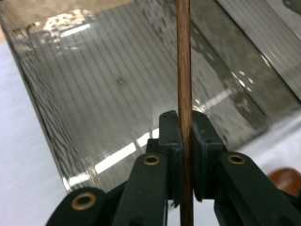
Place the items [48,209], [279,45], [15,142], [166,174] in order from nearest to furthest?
[166,174] → [48,209] → [15,142] → [279,45]

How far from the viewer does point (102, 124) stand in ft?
0.740

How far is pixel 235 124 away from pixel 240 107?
0.024 m

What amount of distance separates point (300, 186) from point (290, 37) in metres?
0.210

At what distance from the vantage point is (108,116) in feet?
0.753

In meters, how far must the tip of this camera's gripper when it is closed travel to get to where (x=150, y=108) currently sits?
0.124

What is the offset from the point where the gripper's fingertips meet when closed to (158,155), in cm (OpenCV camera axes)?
(-1.4, 0.8, -3.9)

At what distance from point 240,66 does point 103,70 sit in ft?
0.572

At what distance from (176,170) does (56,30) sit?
264 millimetres

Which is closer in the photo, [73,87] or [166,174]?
[166,174]

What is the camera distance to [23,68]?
0.169 m

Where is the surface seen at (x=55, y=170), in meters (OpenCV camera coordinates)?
(-0.094, 0.057, 0.208)

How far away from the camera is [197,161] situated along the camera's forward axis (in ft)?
0.269

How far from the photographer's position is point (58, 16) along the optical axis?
0.277 meters

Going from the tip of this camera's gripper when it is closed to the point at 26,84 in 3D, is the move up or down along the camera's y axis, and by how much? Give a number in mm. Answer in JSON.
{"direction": "up", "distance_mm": 29}

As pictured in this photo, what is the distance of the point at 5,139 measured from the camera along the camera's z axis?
0.217m

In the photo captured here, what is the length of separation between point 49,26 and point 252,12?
0.944 ft

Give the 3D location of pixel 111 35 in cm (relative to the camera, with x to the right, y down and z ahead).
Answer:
(-5.0, -10.1, 27.0)

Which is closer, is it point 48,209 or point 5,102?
point 48,209

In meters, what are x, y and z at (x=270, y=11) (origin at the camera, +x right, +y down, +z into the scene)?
(0.184, -0.155, 0.299)

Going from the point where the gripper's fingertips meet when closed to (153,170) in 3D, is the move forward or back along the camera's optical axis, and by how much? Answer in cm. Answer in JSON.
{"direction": "back", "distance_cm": 4.7}

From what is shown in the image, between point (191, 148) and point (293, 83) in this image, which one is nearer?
point (191, 148)

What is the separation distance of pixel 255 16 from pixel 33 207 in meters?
0.367

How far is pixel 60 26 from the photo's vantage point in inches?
10.68

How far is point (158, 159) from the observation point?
7.2cm

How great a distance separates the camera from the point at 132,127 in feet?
0.741

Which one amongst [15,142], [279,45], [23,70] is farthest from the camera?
[279,45]
